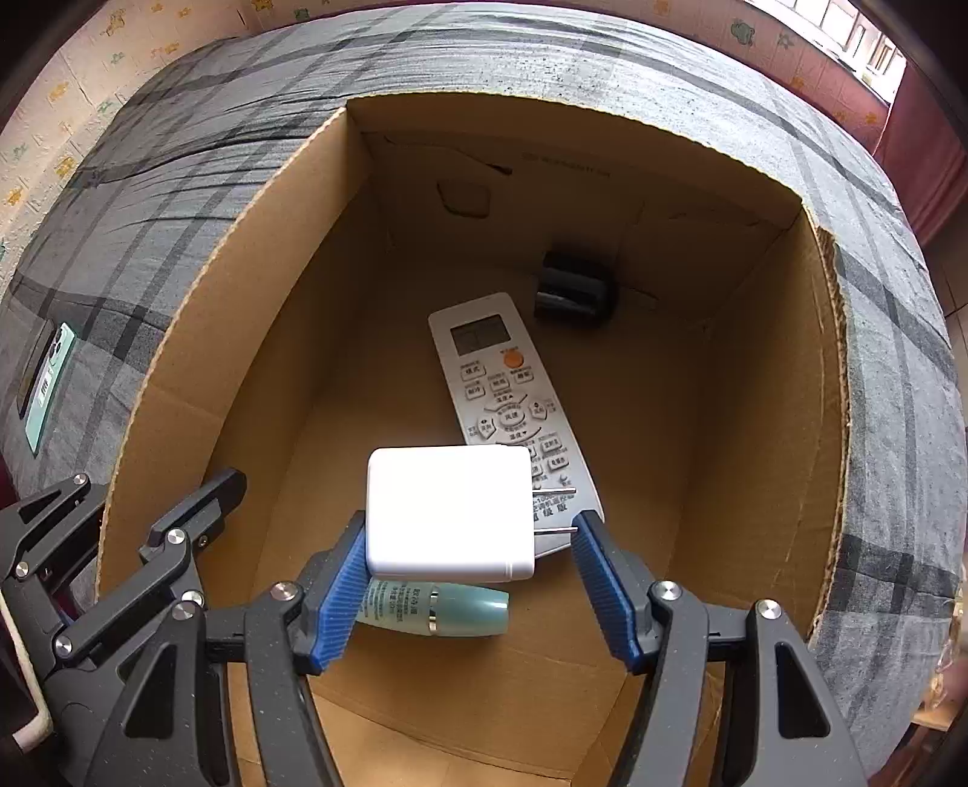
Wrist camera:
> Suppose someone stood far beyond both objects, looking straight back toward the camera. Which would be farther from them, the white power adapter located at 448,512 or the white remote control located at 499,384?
The white power adapter
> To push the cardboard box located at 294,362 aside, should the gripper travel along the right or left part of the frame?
Left
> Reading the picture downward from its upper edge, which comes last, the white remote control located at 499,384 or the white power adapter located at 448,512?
The white power adapter
